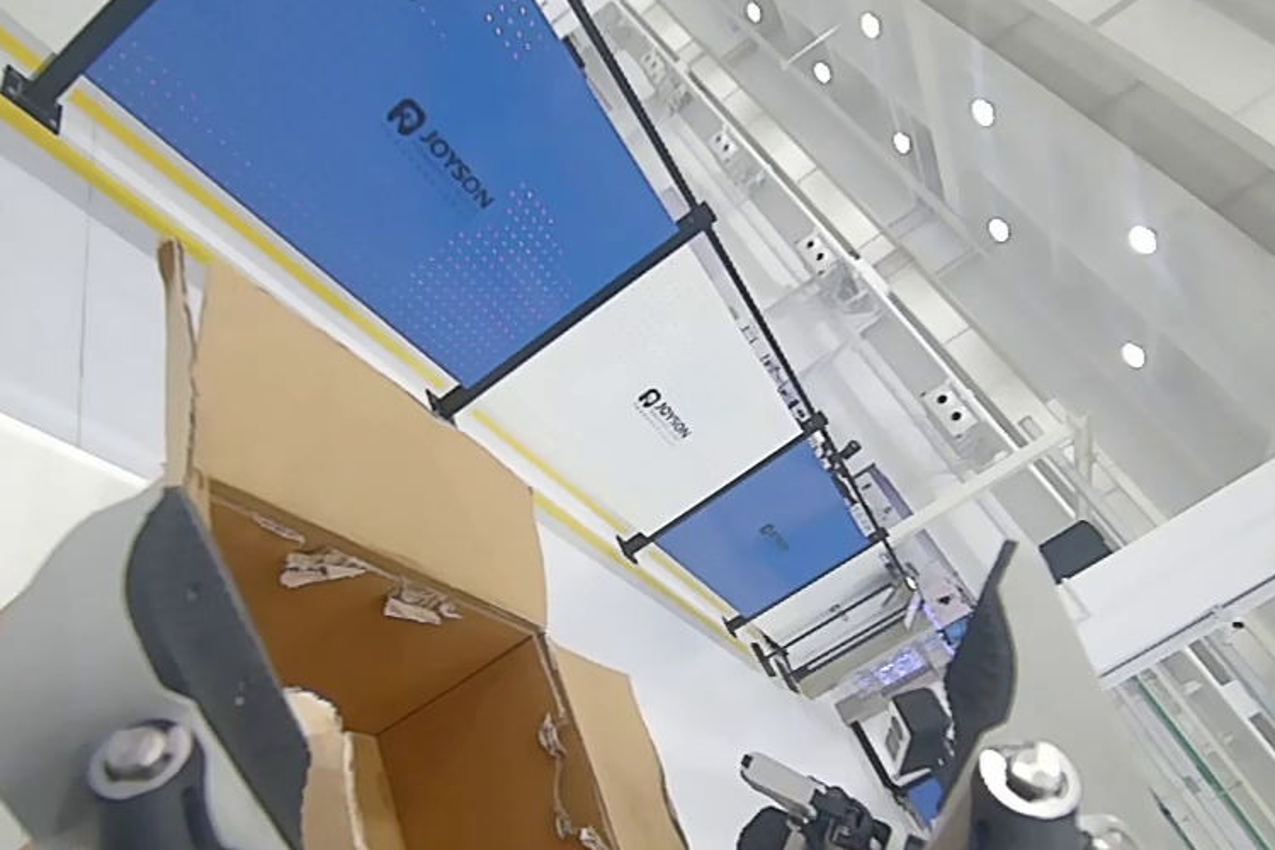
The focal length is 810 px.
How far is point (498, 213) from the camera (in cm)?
241.4
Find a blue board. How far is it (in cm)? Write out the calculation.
Position in the image: (354, 62)
Edge pixels: (282, 235), (535, 3)
Span in the image = √((535 - 282)² + (235 - 3)²) = 343 px
Physical span ≈ 90.7 cm
Distance = focal length × physical span / span in the image = 810 × 90.7 / 343 = 214.2 cm
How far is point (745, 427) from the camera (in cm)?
360.9
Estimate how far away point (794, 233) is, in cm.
891.6
